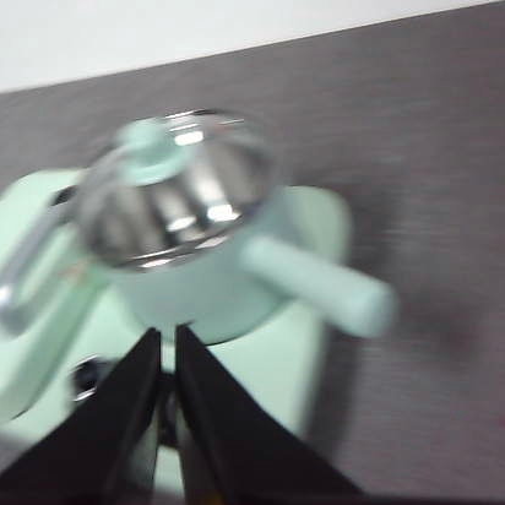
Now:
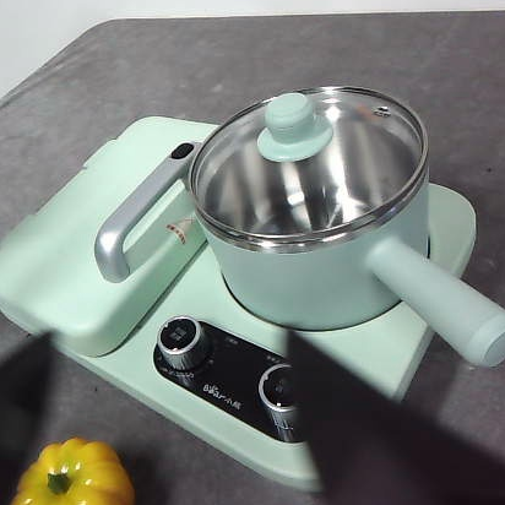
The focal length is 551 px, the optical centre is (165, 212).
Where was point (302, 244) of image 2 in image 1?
[184, 256]
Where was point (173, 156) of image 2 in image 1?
[52, 203]
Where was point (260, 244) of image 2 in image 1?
[146, 266]
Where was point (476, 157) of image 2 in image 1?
[335, 159]
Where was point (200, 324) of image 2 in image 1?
[105, 363]
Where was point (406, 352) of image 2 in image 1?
[302, 341]
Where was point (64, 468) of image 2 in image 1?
out of view
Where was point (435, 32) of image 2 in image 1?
[283, 59]
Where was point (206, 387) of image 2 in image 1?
hidden
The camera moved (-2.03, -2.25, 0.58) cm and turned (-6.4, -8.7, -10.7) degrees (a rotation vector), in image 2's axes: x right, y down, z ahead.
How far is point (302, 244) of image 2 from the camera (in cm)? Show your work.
Match in image 1: (184, 256)
Lens distortion: small
Corrected for the turn = (184, 256) rotated by (6.4, 8.7, 10.7) degrees = (265, 205)
Disparity in y = 205 - 244 = -39 px
Pixels from centre = 205 - 212 = -7 px
Depth = (focal length × move down - pixels from centre × move ahead) / disparity = (551 × (-2.25) - (-7) × 0.58) / (-39) = (-1239.75 - (-4.06)) / (-39) = -1235.69 / (-39) = 31.7 cm
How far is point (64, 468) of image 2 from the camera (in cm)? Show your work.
Match in image 1: out of view, so can't triangulate
Estimated depth ≈ 36.9 cm
